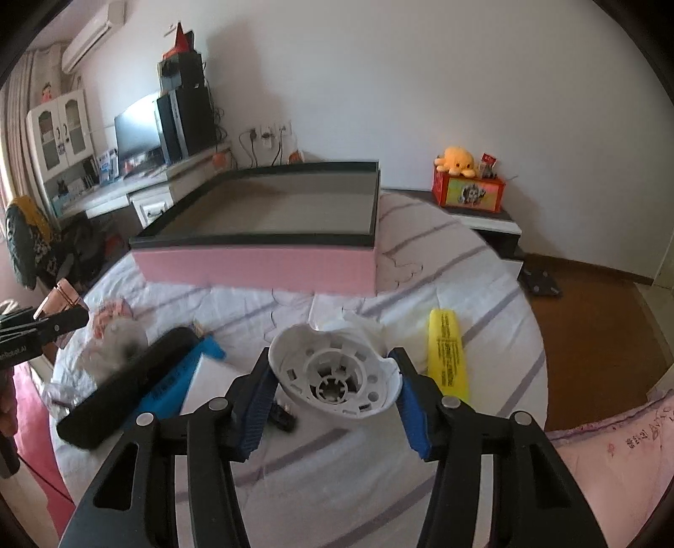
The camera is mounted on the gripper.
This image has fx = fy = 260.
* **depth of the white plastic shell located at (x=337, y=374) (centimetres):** 11.1
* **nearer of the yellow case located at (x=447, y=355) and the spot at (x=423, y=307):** yellow case located at (x=447, y=355)
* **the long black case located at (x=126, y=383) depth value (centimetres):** 12.5
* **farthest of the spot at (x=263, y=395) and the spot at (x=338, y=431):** spot at (x=338, y=431)
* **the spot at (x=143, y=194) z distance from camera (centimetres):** 88.1
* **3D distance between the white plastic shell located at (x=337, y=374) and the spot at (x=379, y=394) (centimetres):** 2.1
